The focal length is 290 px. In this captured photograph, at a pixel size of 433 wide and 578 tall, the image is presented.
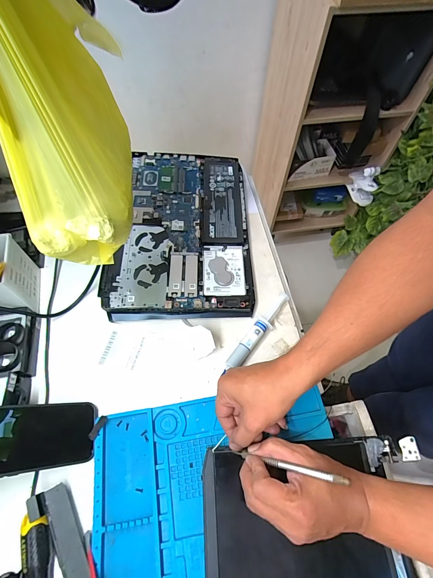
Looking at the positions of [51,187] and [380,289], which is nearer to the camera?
[51,187]

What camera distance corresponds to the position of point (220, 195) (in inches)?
23.04

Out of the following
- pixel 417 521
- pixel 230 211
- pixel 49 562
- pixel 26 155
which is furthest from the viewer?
pixel 230 211

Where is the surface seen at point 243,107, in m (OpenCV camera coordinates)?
(0.125, -0.824, 1.357)

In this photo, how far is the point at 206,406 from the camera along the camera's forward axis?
0.41 m

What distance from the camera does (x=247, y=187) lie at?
641mm

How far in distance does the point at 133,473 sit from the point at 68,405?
0.13 metres

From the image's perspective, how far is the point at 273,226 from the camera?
4.475ft

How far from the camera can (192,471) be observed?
1.235 feet

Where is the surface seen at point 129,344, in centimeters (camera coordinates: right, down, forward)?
(-13.8, 8.9, 46.4)

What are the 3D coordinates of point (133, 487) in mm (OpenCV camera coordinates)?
(-105, 252, 366)

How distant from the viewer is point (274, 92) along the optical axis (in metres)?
1.04

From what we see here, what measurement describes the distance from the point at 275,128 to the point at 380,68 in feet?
1.16

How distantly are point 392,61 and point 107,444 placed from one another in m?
1.28

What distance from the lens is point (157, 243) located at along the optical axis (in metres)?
0.53

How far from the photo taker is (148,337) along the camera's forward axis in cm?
47.0

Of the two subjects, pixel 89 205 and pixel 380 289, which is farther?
pixel 380 289

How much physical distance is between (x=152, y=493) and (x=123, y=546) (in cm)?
5.9

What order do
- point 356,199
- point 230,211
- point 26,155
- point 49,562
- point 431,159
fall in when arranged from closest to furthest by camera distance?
1. point 26,155
2. point 49,562
3. point 230,211
4. point 431,159
5. point 356,199

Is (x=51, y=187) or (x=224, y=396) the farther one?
(x=224, y=396)

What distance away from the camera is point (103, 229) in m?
0.27

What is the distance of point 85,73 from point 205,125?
1.33m

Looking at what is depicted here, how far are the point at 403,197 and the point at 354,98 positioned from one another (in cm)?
36.5
